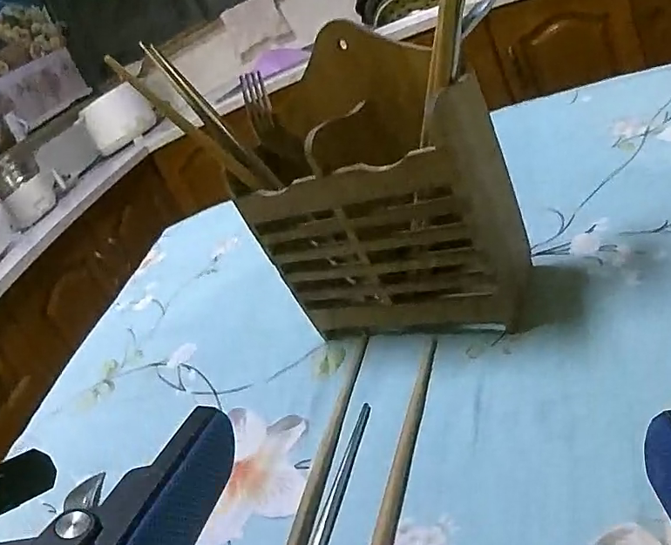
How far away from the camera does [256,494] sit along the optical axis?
10.96 inches

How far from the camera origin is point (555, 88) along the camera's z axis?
46.66 inches

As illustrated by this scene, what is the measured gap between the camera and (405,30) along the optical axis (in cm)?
119.8

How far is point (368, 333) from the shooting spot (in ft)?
1.146

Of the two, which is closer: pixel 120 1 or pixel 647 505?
pixel 647 505

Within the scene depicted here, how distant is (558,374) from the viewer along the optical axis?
244 millimetres

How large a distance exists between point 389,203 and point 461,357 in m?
0.094

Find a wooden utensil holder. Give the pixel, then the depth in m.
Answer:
(399, 228), 0.279 m

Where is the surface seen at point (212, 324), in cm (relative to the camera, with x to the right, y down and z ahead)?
(-11.0, 4.5, 46.6)

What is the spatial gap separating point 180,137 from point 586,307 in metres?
1.459

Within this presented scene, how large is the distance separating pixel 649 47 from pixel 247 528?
1242 mm

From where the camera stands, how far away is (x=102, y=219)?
1.382m

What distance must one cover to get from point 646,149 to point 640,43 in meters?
0.951

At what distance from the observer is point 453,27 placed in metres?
0.236

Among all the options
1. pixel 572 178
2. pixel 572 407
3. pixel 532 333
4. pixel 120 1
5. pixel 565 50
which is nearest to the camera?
pixel 572 407

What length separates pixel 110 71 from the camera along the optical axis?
7.183 feet

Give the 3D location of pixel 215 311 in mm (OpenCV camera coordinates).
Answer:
(-110, 35, 484)

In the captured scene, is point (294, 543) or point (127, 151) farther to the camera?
point (127, 151)
